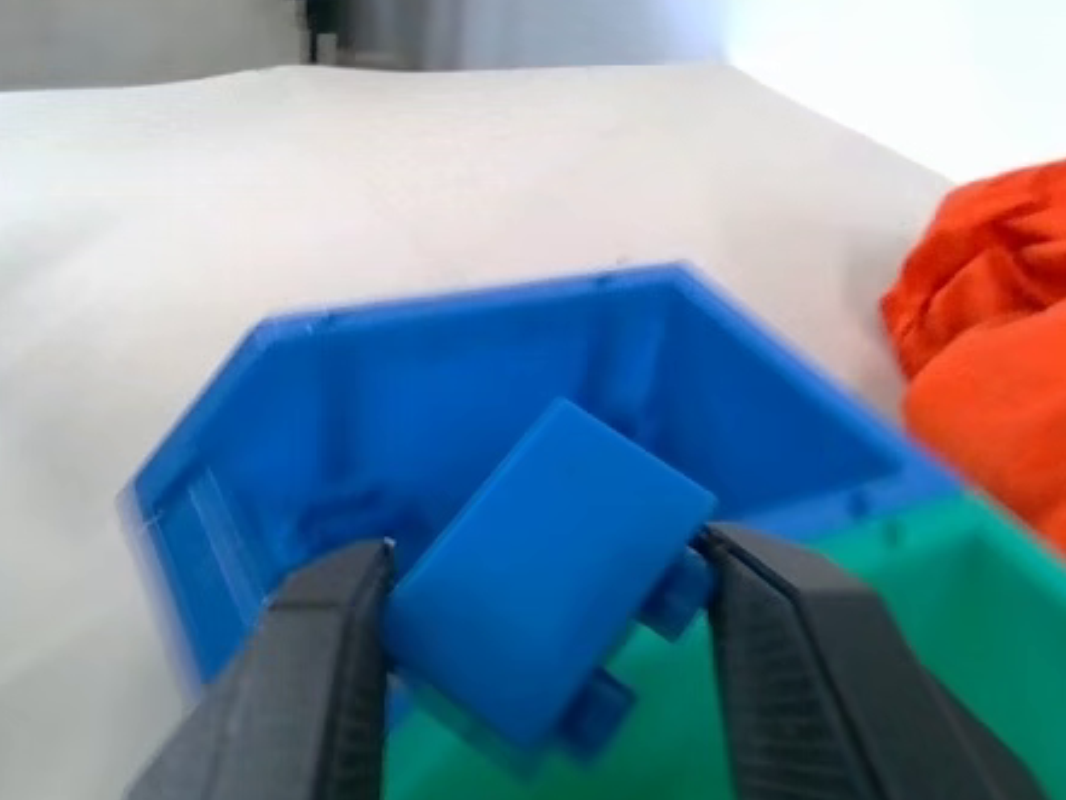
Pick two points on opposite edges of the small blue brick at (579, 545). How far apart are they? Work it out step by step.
True size ≈ 3.2 cm
Opposite edges: (468, 712), (643, 450)
Size in the image = √((643 - 468)² + (712 - 450)²) = 315 px
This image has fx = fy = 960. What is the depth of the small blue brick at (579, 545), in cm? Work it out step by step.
Depth = focal length · true size / size in the image = 960 · 3.2 / 315 = 9.8 cm
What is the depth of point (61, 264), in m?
0.456
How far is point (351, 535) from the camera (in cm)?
29.9
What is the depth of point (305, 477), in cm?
28.0
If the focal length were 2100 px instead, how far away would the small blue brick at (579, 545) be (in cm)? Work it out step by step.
Depth = focal length · true size / size in the image = 2100 · 3.2 / 315 = 21.3 cm
